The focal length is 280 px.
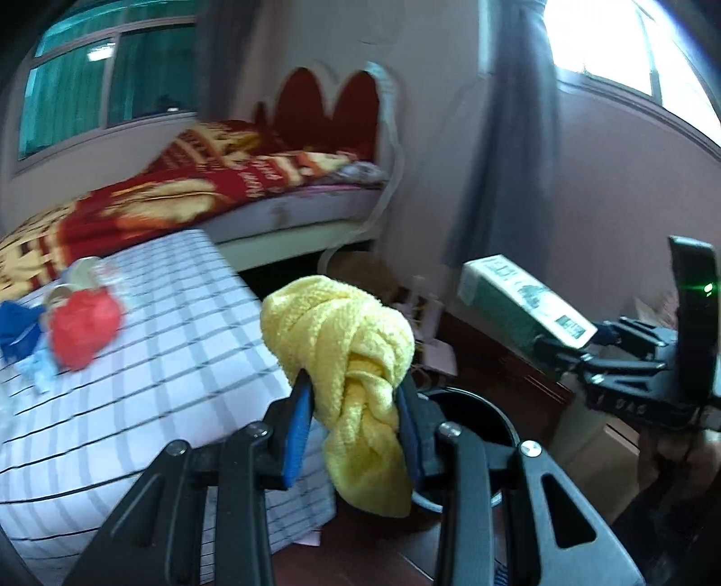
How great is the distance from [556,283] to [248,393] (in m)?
0.829

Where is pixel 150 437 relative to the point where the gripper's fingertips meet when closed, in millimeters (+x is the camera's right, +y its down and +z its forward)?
(-153, 64, 20)

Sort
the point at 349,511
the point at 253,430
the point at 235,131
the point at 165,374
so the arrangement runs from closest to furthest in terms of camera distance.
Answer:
the point at 253,430
the point at 165,374
the point at 349,511
the point at 235,131

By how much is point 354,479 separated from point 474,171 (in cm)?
72.5

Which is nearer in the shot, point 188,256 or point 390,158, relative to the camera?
point 188,256

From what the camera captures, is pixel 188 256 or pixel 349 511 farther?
pixel 349 511

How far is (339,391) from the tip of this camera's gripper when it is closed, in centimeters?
3.2

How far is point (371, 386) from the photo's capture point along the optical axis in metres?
0.098

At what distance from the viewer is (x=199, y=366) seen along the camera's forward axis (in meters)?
0.218

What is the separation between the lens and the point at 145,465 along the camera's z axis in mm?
131

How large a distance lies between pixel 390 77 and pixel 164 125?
1.641m

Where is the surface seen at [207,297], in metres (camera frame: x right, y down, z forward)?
(-0.182, -0.012, 0.313)

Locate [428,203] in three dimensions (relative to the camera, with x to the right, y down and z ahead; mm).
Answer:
(276, -372, 916)

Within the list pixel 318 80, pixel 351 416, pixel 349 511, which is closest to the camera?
pixel 351 416

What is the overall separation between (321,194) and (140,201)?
543mm

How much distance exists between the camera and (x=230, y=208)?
0.634 m

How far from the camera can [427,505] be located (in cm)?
29.0

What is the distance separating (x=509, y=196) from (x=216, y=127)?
1.569 meters

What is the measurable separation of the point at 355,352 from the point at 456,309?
3.131ft

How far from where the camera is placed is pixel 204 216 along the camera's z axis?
590 millimetres

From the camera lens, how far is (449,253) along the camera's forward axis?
72.6cm

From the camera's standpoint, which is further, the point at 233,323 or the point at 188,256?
the point at 188,256

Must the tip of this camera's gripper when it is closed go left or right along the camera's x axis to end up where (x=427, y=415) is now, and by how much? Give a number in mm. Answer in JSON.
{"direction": "right", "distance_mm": 25}

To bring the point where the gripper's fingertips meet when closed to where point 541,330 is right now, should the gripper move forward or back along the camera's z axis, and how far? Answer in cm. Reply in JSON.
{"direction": "forward", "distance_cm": 3.6}

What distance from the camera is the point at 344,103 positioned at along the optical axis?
37.66 inches

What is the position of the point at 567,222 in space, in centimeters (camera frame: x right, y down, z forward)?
(59.8, -23.5, 56.6)

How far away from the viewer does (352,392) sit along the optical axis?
0.101 m
